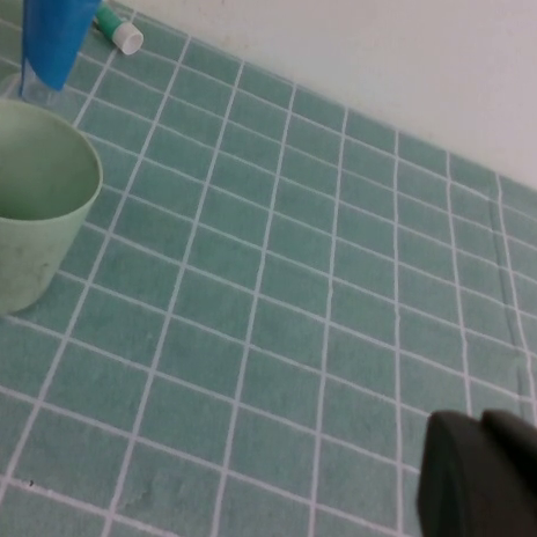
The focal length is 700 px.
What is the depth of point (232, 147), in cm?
52.2
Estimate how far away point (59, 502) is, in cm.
31.3
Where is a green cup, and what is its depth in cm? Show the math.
Pixel: (12, 175)
Edges: (3, 99), (26, 306)
Apparent span = √((26 - 3)² + (306 - 99)²) = 208 px
Actual span ≈ 10.3 cm
Distance from the camera = focal length · actual span / apparent span = 700 · 10.3 / 208 = 34.7 cm
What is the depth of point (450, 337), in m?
0.48
